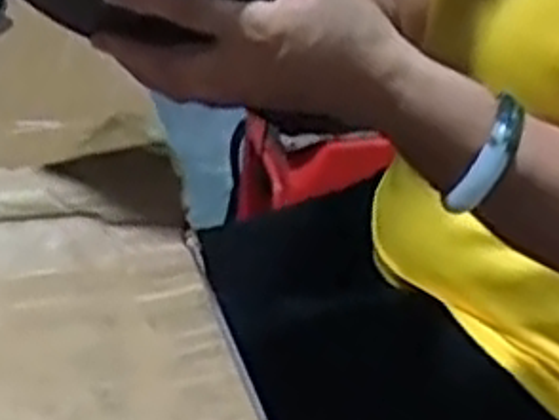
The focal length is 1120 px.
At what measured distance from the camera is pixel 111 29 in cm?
59.8

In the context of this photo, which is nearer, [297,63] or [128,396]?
[128,396]

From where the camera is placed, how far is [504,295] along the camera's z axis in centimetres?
75.1

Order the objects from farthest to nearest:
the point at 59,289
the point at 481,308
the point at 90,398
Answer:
the point at 481,308, the point at 59,289, the point at 90,398

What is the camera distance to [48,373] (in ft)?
1.660

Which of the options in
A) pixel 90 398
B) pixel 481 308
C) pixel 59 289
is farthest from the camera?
pixel 481 308

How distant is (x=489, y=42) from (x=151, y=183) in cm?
24.2

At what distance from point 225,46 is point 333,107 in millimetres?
71

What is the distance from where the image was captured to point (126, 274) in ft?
1.960

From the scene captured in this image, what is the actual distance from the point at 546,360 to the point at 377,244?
17.8 centimetres

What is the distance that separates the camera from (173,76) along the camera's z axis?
618 mm

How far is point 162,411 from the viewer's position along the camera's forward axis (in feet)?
1.607

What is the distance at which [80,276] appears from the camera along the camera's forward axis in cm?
58.7

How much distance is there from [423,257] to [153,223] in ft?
0.813

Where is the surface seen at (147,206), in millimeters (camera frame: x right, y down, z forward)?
(-75, -2, 636)

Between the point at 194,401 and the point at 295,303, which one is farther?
the point at 295,303

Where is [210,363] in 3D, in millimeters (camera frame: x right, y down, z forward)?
(-32, 72, 519)

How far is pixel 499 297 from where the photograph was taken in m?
0.754

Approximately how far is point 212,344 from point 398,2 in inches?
18.16

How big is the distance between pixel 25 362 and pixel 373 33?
0.253 meters

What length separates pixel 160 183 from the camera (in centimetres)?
64.3

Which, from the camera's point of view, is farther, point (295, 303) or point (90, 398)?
point (295, 303)

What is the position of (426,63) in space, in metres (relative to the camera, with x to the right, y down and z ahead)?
(0.077, -0.077, 0.606)
